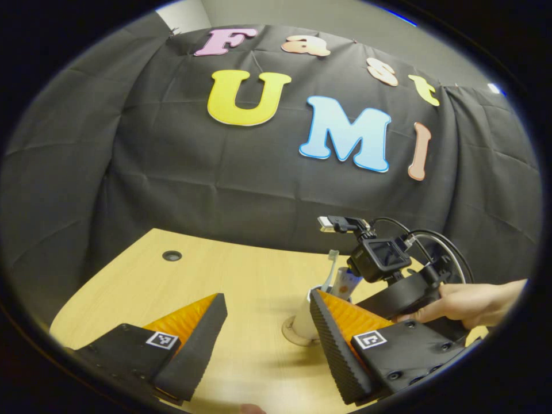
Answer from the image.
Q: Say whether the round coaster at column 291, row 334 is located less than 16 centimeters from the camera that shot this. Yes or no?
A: No
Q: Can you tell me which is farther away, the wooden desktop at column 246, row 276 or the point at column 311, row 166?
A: point at column 311, row 166
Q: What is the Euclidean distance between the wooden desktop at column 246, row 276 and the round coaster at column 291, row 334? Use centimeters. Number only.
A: 24.1
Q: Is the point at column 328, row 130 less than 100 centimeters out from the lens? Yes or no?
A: Yes
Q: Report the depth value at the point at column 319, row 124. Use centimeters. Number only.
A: 72.4
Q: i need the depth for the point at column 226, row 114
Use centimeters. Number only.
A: 69.0
